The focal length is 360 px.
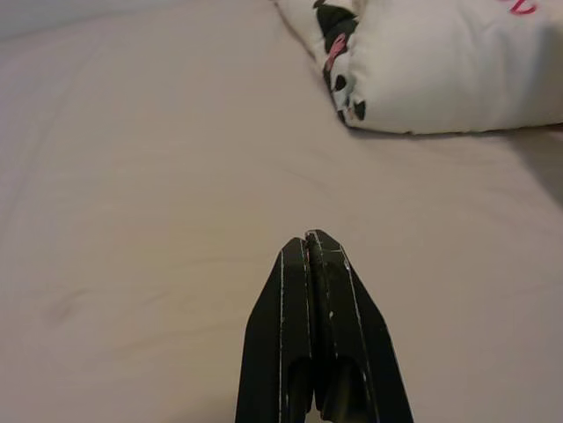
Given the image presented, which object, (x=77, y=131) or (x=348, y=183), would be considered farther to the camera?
(x=77, y=131)

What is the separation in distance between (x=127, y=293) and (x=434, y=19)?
0.328m

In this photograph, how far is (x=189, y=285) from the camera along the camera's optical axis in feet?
0.808

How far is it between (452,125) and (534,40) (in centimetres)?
8.8

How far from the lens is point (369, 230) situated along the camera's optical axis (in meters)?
0.271

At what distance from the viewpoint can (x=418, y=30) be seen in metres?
0.308

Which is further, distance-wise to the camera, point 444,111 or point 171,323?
point 444,111

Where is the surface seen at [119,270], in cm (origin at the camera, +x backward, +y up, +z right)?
(-25.9, -4.2, -11.9)

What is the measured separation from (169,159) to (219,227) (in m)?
0.108

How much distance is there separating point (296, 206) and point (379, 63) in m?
0.144

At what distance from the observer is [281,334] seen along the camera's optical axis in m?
0.070

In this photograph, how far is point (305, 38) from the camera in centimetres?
48.1

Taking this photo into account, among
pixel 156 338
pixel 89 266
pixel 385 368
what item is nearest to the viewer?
pixel 385 368

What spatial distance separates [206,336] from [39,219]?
0.633 feet

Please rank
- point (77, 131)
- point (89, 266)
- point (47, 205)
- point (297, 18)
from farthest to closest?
point (297, 18), point (77, 131), point (47, 205), point (89, 266)

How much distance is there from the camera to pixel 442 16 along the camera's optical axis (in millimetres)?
308

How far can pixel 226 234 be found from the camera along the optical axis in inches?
10.82

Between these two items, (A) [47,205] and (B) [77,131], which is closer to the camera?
(A) [47,205]

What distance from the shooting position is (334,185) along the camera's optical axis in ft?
0.998

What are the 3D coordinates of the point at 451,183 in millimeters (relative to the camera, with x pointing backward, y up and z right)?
(-302, 24, 140)

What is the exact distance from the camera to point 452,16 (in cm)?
30.7

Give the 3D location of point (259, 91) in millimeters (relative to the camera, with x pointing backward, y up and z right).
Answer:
(-421, 141, -29)

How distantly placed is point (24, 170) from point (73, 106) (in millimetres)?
136
